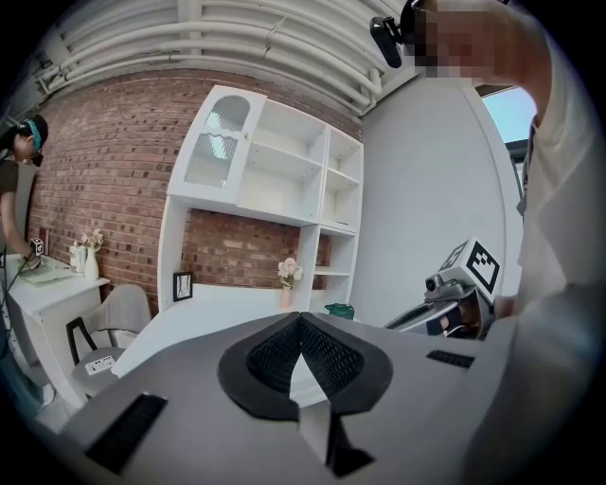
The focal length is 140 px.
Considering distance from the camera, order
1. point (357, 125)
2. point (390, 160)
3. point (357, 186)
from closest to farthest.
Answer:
point (357, 186) → point (390, 160) → point (357, 125)

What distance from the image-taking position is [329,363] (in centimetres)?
6.5

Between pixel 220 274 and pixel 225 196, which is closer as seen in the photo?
pixel 225 196

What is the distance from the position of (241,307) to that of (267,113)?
1.189m

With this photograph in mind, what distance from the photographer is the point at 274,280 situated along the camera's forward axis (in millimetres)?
954

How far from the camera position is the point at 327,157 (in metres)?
0.752

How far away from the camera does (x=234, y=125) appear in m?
0.520

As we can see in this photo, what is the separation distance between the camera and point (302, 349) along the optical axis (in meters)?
0.094

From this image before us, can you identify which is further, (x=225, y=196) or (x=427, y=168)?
(x=427, y=168)

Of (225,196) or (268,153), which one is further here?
(268,153)

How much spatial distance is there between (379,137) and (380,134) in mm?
42

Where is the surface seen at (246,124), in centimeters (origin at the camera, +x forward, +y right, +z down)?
(53.9, -26.5, -56.4)

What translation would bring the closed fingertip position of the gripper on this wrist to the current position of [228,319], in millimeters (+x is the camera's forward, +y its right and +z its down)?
(513, -379, 331)

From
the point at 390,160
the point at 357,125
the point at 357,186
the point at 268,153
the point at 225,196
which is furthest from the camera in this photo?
the point at 357,125

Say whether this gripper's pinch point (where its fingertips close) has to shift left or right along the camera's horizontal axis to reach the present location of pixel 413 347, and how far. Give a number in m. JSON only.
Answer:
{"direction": "right", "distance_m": 0.038}

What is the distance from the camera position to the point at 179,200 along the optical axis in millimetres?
516

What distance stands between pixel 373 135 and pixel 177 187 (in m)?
1.624

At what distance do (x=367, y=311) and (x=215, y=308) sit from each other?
3.495 feet

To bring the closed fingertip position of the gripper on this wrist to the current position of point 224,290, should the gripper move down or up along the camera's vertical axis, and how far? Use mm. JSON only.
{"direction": "down", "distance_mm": 218}

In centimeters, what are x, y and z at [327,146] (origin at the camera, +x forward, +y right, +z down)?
(75.0, 14.6, -57.7)

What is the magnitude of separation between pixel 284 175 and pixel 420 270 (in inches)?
41.42

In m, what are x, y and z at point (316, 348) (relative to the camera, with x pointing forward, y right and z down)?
(0.077, 0.009, 0.065)

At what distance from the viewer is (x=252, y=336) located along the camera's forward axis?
66 mm

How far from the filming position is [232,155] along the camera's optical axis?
1.736ft

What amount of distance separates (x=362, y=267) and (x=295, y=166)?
926 mm

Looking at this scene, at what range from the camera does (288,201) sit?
90.7 centimetres

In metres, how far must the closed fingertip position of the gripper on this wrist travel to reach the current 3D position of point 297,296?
0.766
